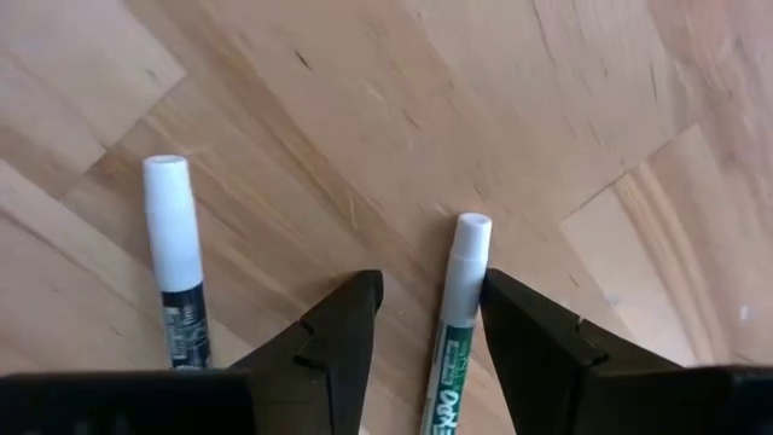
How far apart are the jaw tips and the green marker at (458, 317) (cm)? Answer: Estimated at 1.7 cm.
